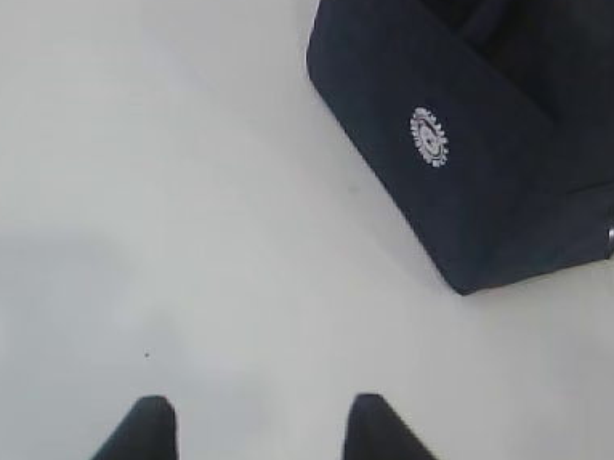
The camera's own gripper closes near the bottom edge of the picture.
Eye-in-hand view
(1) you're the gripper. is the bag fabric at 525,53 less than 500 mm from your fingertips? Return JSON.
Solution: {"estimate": true}
